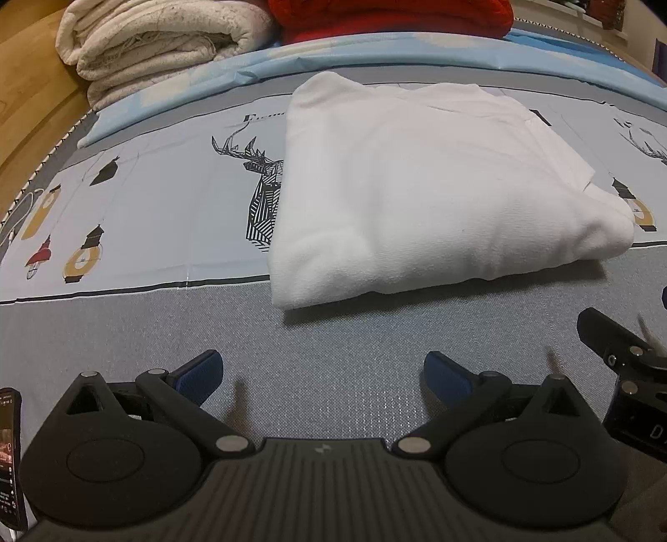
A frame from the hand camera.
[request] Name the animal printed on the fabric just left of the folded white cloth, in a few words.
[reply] A deer with antlers
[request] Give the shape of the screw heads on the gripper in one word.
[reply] Round
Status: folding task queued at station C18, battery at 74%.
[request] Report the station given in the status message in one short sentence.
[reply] The station is C18.
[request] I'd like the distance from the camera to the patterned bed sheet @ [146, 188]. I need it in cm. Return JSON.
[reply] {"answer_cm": 31.4}
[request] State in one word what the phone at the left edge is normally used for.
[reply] Communication
